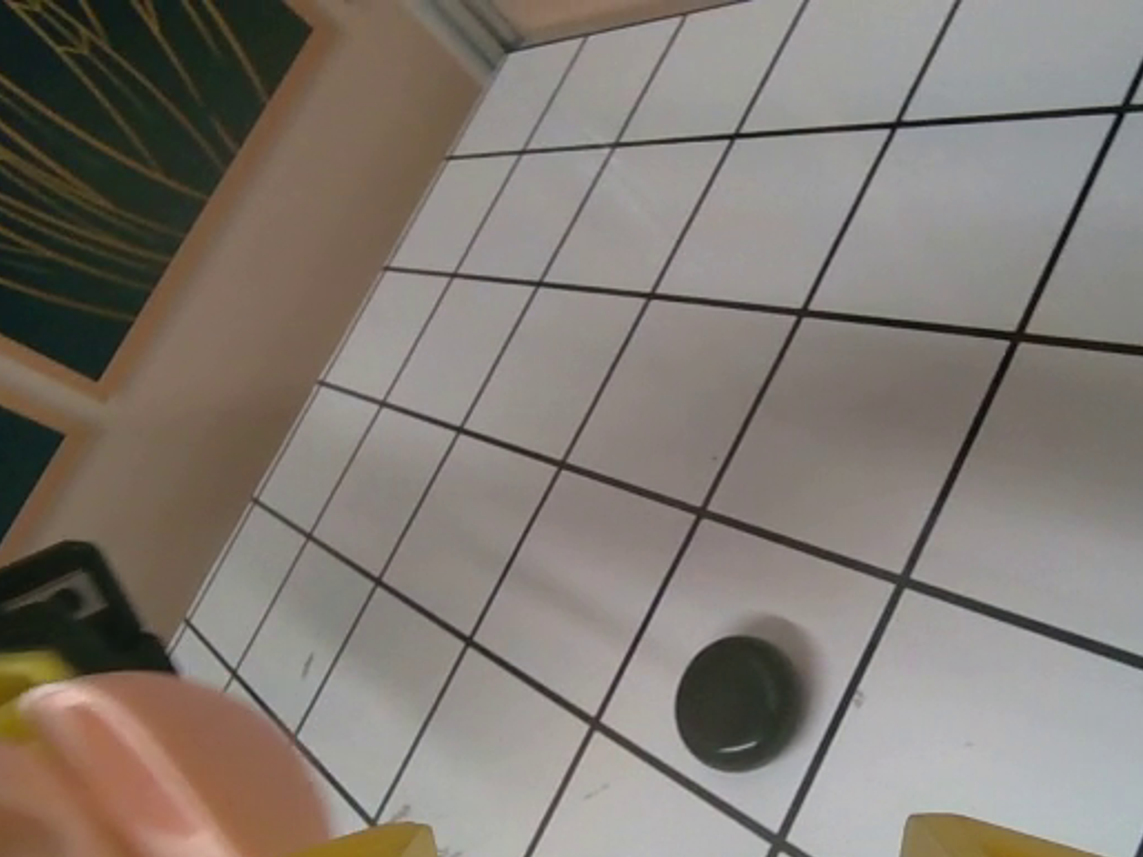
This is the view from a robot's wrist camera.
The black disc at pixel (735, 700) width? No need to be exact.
2 inches.
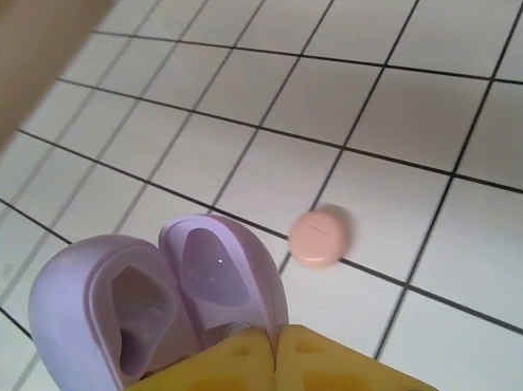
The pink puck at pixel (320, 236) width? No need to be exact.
2 inches.
